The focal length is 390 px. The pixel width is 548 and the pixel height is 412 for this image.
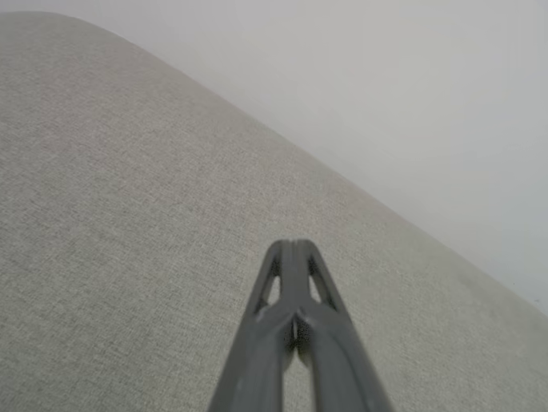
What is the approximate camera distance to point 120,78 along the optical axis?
1.244 feet

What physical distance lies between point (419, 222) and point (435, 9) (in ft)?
1.166

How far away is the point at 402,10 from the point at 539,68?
0.216 m

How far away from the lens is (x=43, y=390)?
17.0 centimetres

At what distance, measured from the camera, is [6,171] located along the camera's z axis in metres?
0.232

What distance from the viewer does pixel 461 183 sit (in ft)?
2.142

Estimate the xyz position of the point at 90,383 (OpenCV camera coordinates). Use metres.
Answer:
(-0.081, 0.078, 0.180)

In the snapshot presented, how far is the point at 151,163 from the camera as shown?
0.977 ft

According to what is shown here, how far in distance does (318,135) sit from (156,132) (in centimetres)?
35.8

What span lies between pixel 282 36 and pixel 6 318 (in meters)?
0.509

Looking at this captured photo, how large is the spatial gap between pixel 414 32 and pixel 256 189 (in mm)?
366

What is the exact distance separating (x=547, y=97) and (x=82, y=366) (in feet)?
2.149

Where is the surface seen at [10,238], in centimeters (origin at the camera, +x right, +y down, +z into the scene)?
(-13.2, 1.6, 20.4)

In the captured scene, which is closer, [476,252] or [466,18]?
[466,18]

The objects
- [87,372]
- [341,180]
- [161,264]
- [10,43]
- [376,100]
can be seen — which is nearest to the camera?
[87,372]

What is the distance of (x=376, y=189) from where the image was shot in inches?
26.76

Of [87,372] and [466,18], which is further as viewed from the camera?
[466,18]

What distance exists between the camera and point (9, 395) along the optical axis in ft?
0.538

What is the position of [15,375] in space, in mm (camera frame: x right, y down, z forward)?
(-107, 70, 169)

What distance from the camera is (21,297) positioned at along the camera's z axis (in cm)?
18.8

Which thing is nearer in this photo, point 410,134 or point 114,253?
point 114,253

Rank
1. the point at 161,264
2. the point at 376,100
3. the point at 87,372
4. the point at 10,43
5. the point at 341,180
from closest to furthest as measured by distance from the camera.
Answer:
1. the point at 87,372
2. the point at 161,264
3. the point at 10,43
4. the point at 341,180
5. the point at 376,100

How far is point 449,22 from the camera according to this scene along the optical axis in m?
0.517
